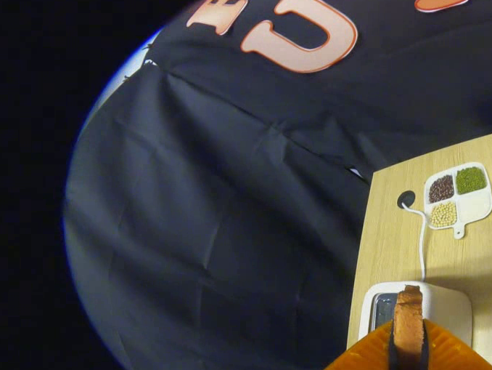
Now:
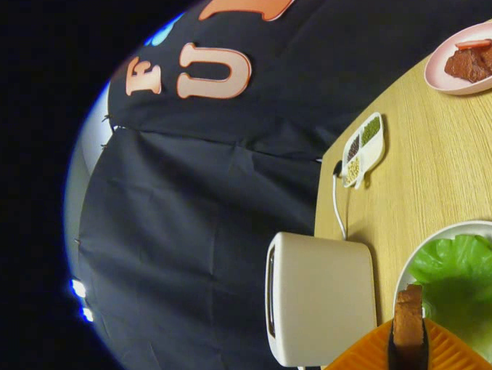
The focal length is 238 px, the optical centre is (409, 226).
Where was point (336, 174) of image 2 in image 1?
[403, 204]
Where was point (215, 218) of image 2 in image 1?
[222, 205]
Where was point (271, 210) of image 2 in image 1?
[287, 211]
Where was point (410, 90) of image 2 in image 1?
out of view
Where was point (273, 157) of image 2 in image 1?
[308, 154]
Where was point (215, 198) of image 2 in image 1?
[227, 181]
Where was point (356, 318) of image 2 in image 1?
hidden
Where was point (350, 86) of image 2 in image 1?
[435, 113]
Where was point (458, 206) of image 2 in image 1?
out of view
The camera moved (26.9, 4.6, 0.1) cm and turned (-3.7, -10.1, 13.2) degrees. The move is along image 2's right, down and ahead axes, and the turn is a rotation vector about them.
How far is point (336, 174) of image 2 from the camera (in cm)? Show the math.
Same point in image 1: (403, 204)
Lens distortion: too large to triangulate
Estimated depth ~ 59.9 cm
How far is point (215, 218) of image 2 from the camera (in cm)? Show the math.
Same point in image 1: (222, 205)
Lens distortion: too large to triangulate
Estimated depth ~ 75.0 cm
